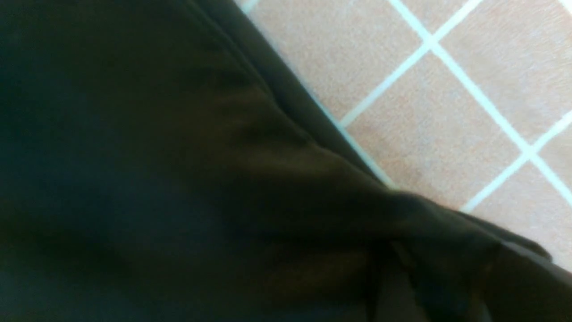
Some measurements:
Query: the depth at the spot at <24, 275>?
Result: 13.4 centimeters
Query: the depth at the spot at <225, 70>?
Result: 12.9 centimeters
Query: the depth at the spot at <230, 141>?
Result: 13.0 centimeters
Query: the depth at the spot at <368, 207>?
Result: 12.7 centimeters
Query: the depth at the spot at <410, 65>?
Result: 13.0 centimeters
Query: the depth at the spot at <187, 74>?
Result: 12.9 centimeters
